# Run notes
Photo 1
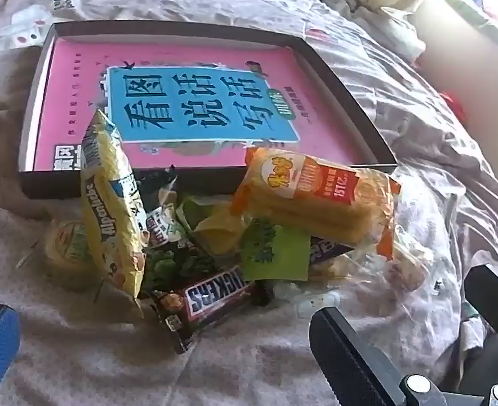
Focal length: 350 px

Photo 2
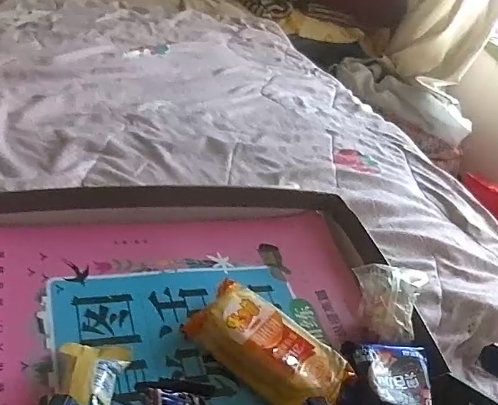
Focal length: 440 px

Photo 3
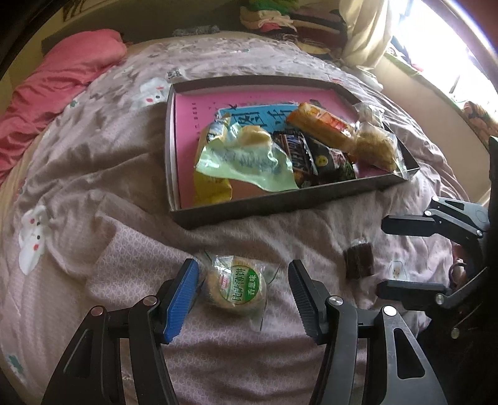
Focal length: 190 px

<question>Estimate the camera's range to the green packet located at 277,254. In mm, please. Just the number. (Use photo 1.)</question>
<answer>203</answer>
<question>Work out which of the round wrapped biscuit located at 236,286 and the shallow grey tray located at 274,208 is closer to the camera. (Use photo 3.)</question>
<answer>round wrapped biscuit</answer>
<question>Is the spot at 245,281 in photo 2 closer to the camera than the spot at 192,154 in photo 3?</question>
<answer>No</answer>
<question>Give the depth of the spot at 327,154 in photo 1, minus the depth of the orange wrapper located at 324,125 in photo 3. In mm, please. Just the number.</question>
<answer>120</answer>
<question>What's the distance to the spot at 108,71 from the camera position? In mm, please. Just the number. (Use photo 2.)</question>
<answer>567</answer>
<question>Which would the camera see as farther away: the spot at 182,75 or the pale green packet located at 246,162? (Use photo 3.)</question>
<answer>spot at 182,75</answer>
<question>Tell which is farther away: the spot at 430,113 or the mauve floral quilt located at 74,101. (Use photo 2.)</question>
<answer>spot at 430,113</answer>
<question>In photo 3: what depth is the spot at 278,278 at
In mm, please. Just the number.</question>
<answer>132</answer>
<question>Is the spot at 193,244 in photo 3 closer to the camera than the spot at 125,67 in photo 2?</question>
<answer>Yes</answer>
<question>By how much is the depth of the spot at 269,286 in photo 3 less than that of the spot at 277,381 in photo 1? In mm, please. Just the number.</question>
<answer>55</answer>
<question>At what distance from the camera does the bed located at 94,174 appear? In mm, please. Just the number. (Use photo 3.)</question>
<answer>159</answer>
